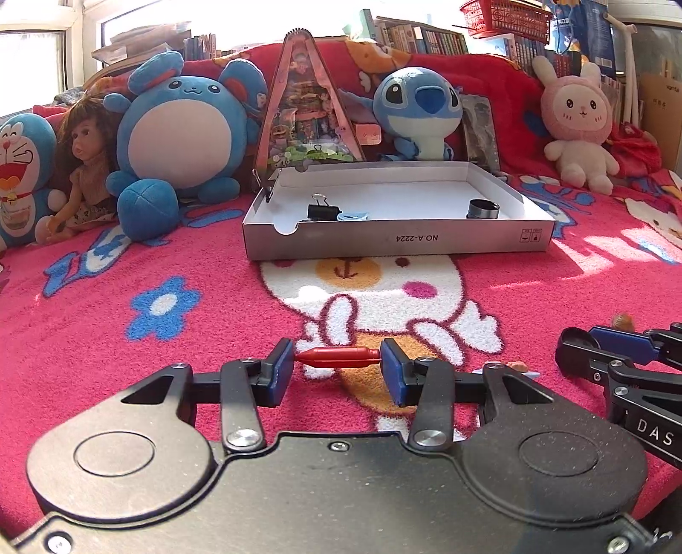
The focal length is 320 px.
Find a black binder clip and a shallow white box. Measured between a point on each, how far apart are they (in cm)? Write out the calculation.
Black binder clip: at (318, 212), depth ≈ 33.3 cm
Shallow white box: at (415, 204), depth ≈ 38.0 cm
Offset in the image plane ≈ 11.8 cm
Depth offset = 38.0 - 33.3 = 4.7 cm
Straight-line distance = √(offset in the image plane² + depth offset²) = √(11.8² + 4.7²) = 12.7 cm
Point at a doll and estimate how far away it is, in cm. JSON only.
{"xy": [86, 137], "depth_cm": 33.4}
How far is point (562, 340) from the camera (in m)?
0.156
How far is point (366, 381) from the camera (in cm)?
16.2
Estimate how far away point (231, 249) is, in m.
0.293
